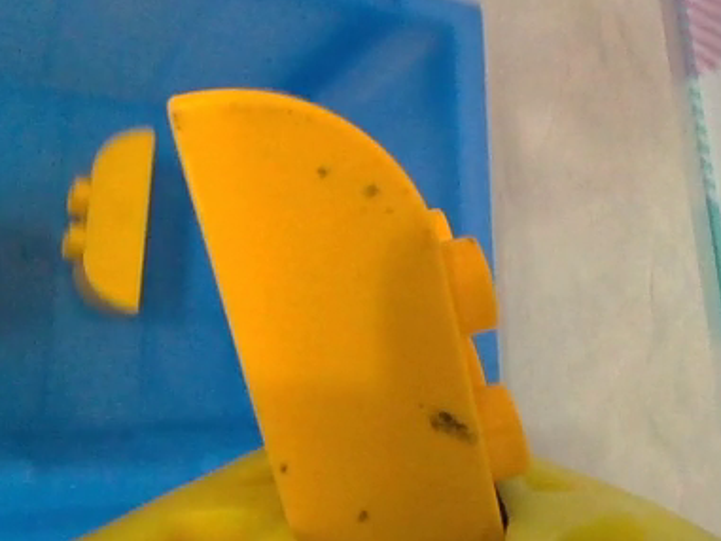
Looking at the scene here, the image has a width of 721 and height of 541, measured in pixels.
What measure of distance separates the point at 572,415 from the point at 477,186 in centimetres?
18.8

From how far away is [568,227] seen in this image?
39.3cm

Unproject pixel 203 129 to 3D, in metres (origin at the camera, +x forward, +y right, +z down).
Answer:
(0.064, -0.013, -0.012)

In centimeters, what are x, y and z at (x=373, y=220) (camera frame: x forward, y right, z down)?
(6.5, 0.1, -0.4)

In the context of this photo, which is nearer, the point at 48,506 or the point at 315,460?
the point at 315,460

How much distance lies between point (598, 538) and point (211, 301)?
9.54 inches

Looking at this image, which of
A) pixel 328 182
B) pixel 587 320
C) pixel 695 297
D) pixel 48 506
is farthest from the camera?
pixel 695 297

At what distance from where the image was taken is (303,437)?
68 mm

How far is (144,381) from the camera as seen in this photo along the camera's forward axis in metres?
0.283

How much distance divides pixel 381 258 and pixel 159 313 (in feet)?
0.776

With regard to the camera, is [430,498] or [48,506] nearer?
[430,498]

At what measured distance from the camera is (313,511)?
0.070m

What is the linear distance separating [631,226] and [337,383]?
38.2 cm

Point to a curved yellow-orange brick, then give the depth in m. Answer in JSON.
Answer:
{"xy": [347, 381], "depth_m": 0.067}

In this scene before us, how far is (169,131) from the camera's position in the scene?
297mm

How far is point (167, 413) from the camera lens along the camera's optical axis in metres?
0.285

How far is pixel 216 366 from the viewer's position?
295 millimetres

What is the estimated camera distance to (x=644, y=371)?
0.403 m
